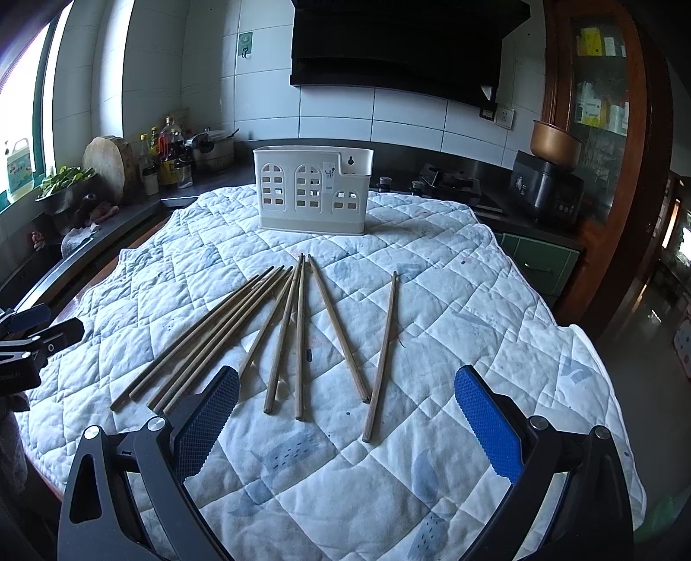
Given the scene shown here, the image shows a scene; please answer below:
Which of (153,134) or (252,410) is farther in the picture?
(153,134)

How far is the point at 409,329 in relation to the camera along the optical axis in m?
0.275

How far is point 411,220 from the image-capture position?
0.530m

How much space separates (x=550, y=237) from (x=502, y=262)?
21.34 inches

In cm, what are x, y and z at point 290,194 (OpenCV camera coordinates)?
(-8.9, -16.3, 41.0)

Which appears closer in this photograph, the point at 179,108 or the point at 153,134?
the point at 153,134

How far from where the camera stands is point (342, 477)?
151 mm

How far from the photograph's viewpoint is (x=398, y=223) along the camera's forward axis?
1.678 feet

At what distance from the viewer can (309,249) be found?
0.395 meters

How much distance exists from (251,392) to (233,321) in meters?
0.088

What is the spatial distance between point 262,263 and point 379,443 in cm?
28.0

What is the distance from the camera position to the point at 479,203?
78.9 cm

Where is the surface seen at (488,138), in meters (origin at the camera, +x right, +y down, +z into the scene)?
(0.684, -0.738, 0.966)

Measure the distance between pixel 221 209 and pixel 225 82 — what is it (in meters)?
0.930

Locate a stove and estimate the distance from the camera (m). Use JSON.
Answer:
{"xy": [449, 184], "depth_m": 0.864}

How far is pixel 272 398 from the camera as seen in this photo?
0.635ft

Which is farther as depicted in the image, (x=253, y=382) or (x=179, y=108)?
(x=179, y=108)

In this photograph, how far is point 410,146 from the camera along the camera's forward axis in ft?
3.452
